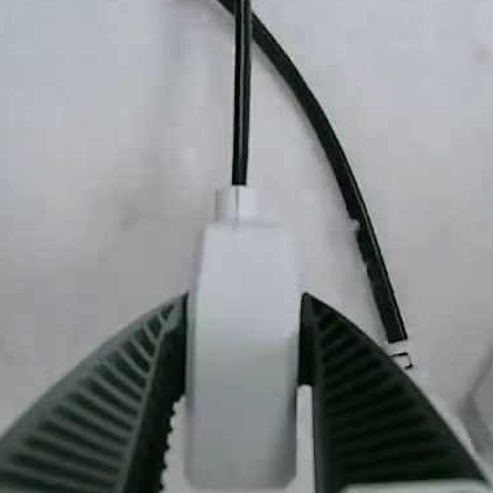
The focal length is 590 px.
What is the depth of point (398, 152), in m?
0.135
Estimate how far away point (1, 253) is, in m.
0.147
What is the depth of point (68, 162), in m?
0.141
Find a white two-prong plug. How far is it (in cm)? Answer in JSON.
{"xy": [244, 354], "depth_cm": 11.0}
